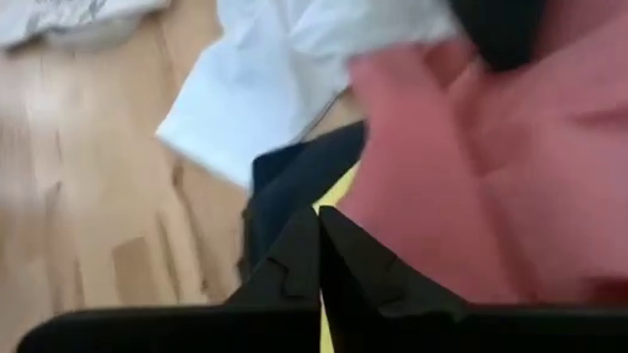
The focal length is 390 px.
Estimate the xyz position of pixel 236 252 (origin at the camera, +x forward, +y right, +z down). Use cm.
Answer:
(34.5, -6.9, 6.7)

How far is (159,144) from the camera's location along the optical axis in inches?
15.51

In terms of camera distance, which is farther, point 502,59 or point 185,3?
point 185,3

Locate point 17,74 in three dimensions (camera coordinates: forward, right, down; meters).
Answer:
(0.483, -0.395, -0.136)

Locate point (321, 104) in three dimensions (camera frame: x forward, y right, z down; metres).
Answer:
(0.349, 0.006, -0.064)

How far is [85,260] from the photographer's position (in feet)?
1.28

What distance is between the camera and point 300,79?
345 millimetres

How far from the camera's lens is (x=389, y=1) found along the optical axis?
309mm

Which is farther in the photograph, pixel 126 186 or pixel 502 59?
pixel 126 186

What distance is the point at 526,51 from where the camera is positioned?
11.5 centimetres

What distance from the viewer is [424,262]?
0.11m

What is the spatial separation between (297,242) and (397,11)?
0.28m

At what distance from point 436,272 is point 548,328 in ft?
0.24

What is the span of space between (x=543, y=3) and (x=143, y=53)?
1.370 ft

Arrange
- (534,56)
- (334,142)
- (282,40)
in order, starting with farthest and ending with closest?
(282,40) > (334,142) > (534,56)

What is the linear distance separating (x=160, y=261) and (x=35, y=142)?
0.793 feet

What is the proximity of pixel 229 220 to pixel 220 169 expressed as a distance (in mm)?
49

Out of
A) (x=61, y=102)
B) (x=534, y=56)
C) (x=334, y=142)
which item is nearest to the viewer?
(x=534, y=56)

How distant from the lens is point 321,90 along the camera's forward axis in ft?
1.14

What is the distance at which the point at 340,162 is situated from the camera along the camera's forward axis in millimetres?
222

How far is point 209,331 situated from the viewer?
3.5cm

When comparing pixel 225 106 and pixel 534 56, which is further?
pixel 225 106

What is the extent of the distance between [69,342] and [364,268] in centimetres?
4.9
